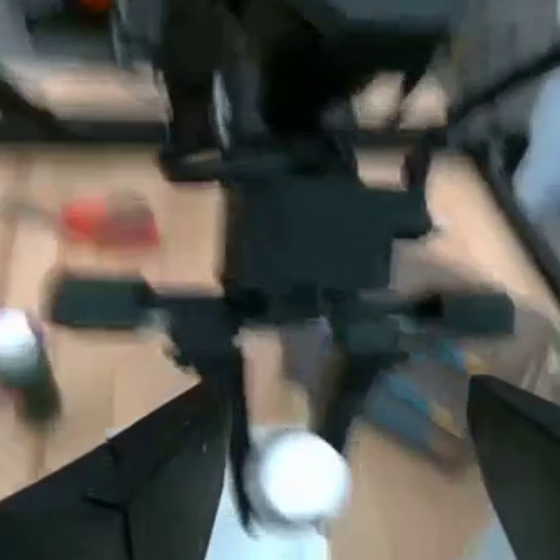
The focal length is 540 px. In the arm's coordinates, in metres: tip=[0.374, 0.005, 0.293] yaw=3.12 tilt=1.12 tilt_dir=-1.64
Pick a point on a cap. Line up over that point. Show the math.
Cap: pixel (296, 473)
Spot straight below the gripper: below the image
Offset right in the image ≈ -0.003 m
Offset up in the image ≈ 0.017 m
Image right, in the arm's axes = (cos(yaw), sin(yaw)) = (cos(3.12), sin(3.12)) = (-1.000, 0.022)
Image up, in the arm's axes = (-sin(yaw), cos(yaw)) = (-0.022, -1.000)
Move = offset right * image right + offset up * image up = -0.003 * (-1.000, 0.022) + 0.017 * (-0.022, -1.000) = (0.003, -0.017) m
New position = tip + move = (0.374, 0.005) + (0.003, -0.017) = (0.377, -0.012) m
Length of the move = sqrt(0.003^2 + (-0.017)^2) = 0.017 m
Lined up already (within 0.02 m)? 0.017 < 0.02, so yes
